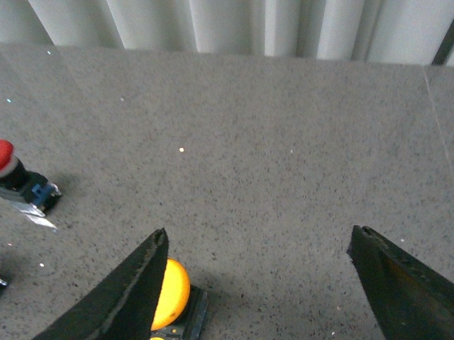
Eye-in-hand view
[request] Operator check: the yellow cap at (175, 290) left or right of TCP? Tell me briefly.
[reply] Left.
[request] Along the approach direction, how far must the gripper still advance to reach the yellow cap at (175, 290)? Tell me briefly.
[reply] The yellow cap at (175, 290) is 0.023 m ahead.
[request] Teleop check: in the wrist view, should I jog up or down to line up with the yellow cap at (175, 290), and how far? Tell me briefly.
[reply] 0.059 m down in the wrist view.
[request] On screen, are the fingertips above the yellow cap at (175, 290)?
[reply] Yes.
